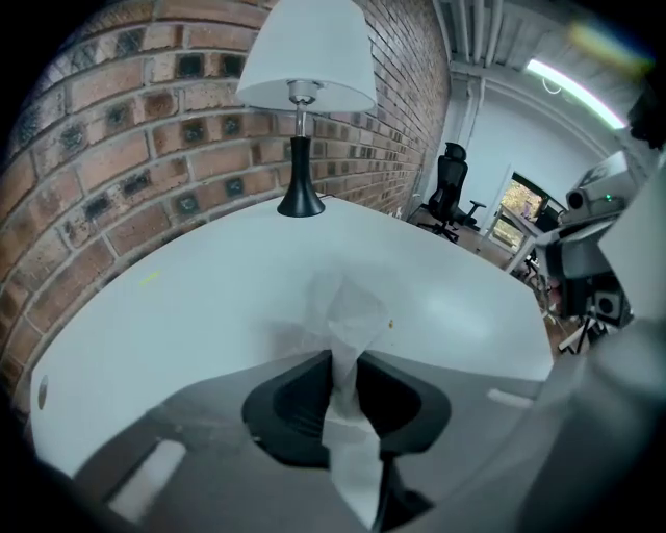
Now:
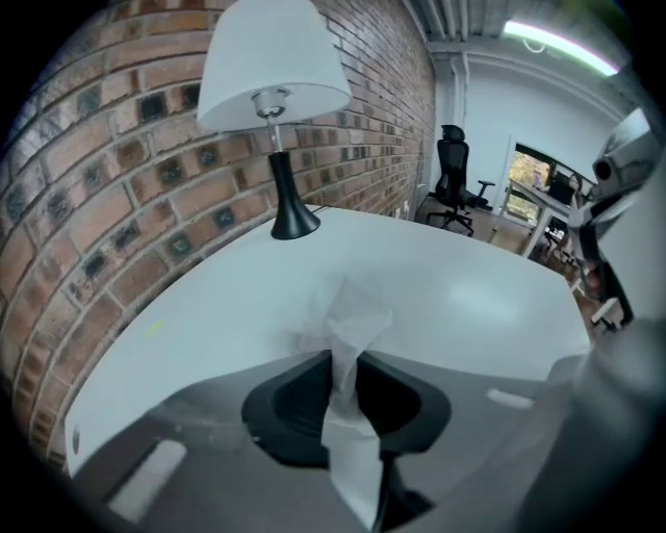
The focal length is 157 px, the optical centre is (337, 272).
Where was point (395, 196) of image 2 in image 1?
[391, 200]
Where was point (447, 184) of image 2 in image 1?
[441, 199]
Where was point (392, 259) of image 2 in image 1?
[386, 247]
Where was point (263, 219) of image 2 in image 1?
[270, 195]
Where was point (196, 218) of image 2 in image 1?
[208, 181]
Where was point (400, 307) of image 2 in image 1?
[390, 281]
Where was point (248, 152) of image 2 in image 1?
[268, 130]
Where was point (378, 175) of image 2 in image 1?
[378, 177]
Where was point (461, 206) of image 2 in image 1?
[450, 222]
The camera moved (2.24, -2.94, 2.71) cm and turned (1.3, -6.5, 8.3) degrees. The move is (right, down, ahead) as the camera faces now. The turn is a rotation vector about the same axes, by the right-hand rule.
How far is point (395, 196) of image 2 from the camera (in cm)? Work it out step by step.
Match in image 1: (391, 200)
Lens distortion: too large to triangulate
Depth ≈ 101.8 cm
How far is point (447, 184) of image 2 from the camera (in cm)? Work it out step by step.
Match in image 1: (441, 199)
Lens distortion: too large to triangulate
Depth ≈ 135.0 cm
